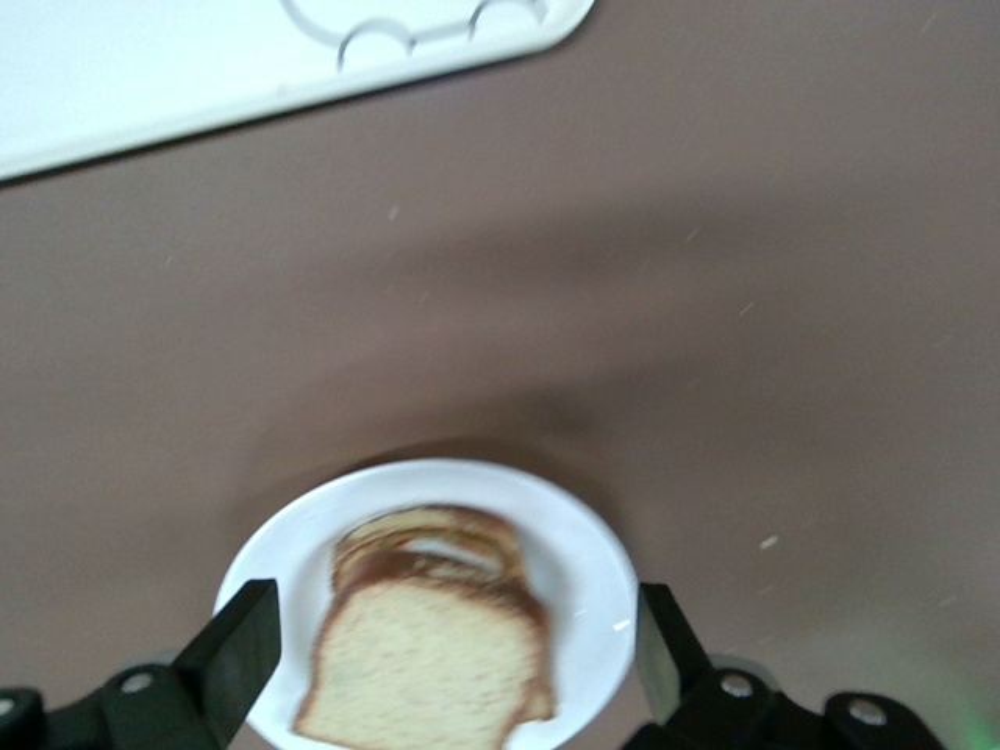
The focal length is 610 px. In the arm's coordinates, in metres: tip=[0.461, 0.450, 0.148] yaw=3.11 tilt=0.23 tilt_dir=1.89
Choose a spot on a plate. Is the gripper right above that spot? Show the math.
Plate: at (578, 547)
Spot straight below the gripper: (454, 394)
Error right in the image ≈ 0.061 m
Error up in the image ≈ -0.078 m
Image right, in the arm's axes = (cos(yaw), sin(yaw)) = (cos(3.11), sin(3.11)) = (-1.000, 0.032)
Image up, in the arm's axes = (-sin(yaw), cos(yaw)) = (-0.032, -1.000)
Move = error right · image right + error up · image up = 0.061 · (-1.000, 0.032) + (-0.078) · (-0.032, -1.000) = (-0.059, 0.080) m
Goal = tip + move = (0.461, 0.450) + (-0.059, 0.080) = (0.402, 0.530) m
Length of the move = √((-0.059)² + 0.080²) = 0.099 m
Lined up (within 0.02 m)? 0.099 ≥ 0.02, so no
